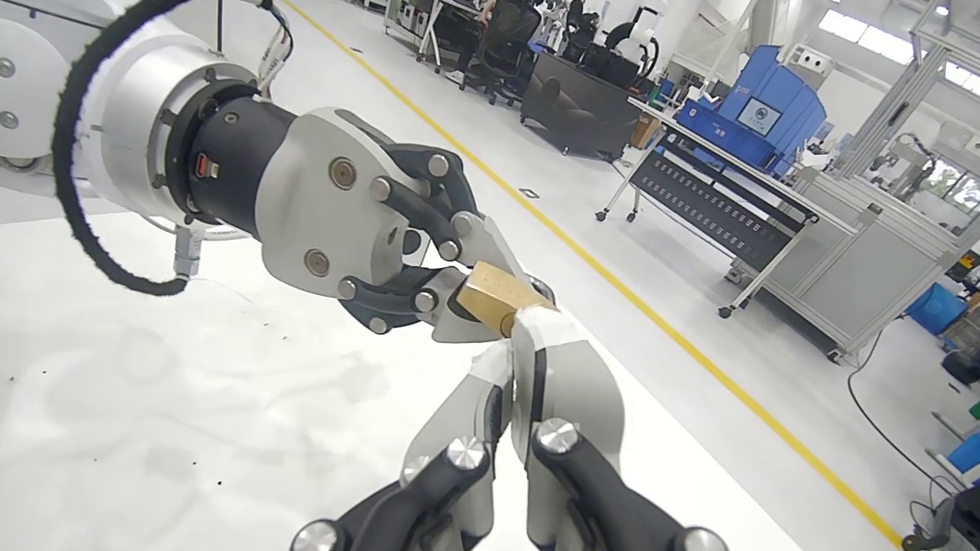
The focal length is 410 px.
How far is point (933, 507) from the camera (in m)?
1.686
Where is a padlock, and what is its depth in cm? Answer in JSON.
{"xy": [492, 293], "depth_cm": 15.1}
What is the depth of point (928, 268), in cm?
200.1
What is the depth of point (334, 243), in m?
0.160
